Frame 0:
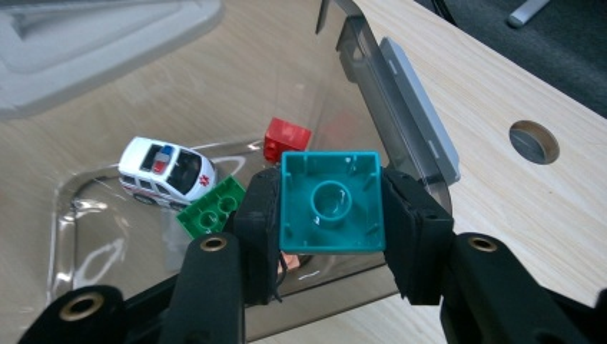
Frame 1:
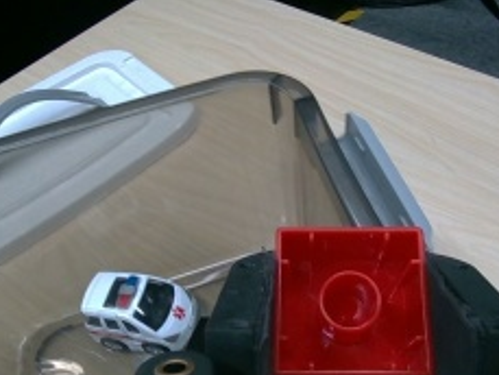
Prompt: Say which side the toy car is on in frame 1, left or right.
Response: Left.

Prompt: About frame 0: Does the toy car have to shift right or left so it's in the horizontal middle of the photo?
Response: Right.

